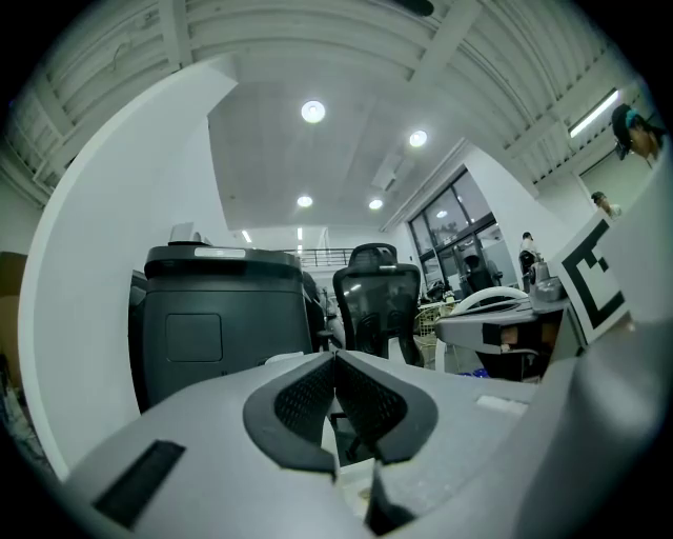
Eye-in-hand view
The estimated depth of the spot at [283, 333] from the camera is 0.43 metres.
The depth of the spot at [218, 225] is 2.41 metres.
The spot at [442, 161] appears at a camera distance of 3.73 metres.
From the look of it, the spot at [294, 345] is 0.44 metres from the camera.
From the spot at [417, 359] to the spot at [442, 161] it is 5.62 metres.
Looking at the spot at [444, 275] and the spot at [417, 359], what sits nearer the lens is the spot at [417, 359].
Relative to the camera, the spot at [265, 148] sits at a depth of 3.27 metres.
